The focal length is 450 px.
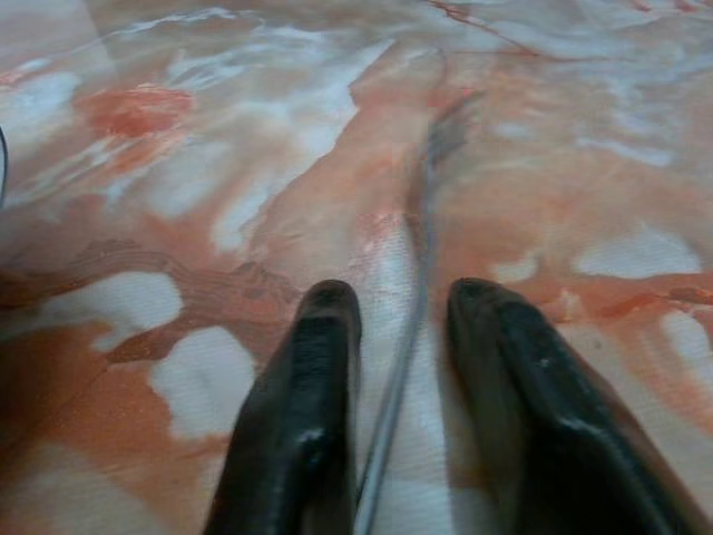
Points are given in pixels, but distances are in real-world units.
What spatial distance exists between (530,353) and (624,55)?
0.21 m

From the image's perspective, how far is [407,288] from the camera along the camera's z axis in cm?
12.1

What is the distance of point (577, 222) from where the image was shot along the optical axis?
0.14 m

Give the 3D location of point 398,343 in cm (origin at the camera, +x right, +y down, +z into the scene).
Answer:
(1.1, 2.0, 10.9)

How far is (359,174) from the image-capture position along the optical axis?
0.16m

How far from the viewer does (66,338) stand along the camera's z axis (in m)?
0.11

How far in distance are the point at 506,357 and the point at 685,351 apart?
63mm

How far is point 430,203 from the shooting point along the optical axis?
0.474 ft

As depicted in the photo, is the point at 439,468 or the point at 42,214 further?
the point at 42,214

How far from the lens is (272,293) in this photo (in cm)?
12.2

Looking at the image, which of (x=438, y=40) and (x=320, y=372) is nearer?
(x=320, y=372)

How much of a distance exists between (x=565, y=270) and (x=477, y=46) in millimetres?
151

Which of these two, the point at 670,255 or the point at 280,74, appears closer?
the point at 670,255

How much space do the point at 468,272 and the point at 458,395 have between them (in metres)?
0.04

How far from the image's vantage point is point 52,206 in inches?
5.92

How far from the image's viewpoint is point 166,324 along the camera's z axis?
0.12 meters

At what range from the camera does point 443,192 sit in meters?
0.15

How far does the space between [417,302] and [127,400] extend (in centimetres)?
7.3

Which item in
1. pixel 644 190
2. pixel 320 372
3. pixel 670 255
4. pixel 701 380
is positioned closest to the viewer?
pixel 320 372

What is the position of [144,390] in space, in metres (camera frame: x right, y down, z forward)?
(-0.049, 0.030, 0.104)

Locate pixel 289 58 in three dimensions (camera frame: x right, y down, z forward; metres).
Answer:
(-0.033, -0.102, 0.223)

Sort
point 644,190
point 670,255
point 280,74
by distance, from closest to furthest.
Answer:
1. point 670,255
2. point 644,190
3. point 280,74

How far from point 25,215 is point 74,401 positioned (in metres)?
0.08
